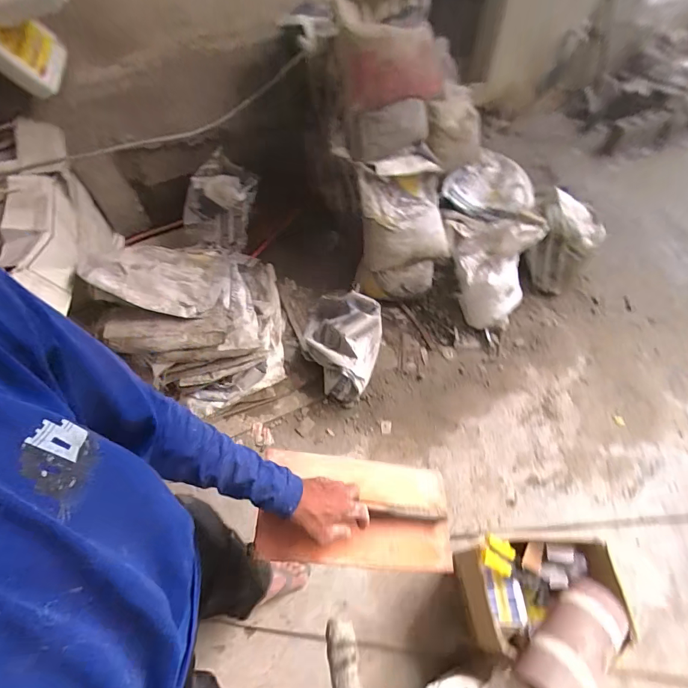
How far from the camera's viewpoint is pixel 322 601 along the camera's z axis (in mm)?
1172

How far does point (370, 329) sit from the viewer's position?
60.27 inches

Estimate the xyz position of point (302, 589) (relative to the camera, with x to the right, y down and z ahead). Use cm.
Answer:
(-13.1, 78.2, 118.7)

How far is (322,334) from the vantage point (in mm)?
1585

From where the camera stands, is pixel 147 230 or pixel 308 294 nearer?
pixel 308 294

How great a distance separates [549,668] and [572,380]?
3.593 feet

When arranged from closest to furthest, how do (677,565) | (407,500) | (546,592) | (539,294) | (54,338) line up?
(54,338)
(407,500)
(546,592)
(677,565)
(539,294)

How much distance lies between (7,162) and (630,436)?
2.66 meters

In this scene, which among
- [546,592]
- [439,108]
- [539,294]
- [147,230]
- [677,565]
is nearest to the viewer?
[546,592]

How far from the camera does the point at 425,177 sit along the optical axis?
1.62 m

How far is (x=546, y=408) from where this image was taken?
1.52 metres

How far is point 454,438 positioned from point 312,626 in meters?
0.78

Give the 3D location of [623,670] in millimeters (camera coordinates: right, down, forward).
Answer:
(816, 955, 1089)

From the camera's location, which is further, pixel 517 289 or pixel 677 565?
pixel 517 289

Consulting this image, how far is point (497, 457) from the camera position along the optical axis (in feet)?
4.63

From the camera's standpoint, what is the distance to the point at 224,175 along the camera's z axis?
189.7 centimetres

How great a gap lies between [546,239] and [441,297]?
0.55 metres

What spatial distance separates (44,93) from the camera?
1440 mm

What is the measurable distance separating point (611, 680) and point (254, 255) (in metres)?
2.14

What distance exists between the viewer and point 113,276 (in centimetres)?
122.9

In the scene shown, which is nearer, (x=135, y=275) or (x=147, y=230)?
(x=135, y=275)

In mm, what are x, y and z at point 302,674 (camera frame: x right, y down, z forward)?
(-122, 965, 1089)

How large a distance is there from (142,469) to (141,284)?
1100mm
